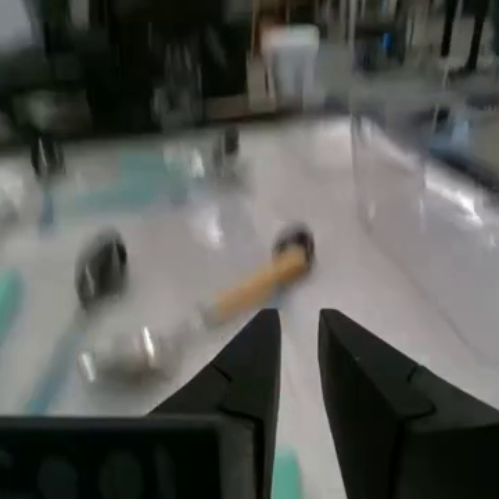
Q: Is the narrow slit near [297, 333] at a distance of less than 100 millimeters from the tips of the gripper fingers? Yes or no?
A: no
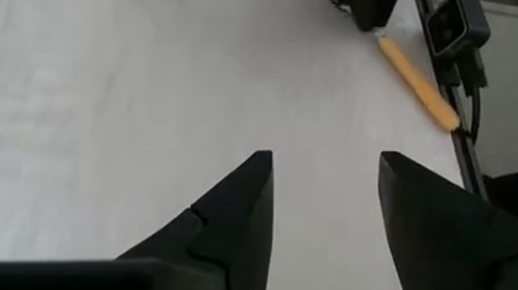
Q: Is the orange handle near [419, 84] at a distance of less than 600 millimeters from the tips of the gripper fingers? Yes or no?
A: yes
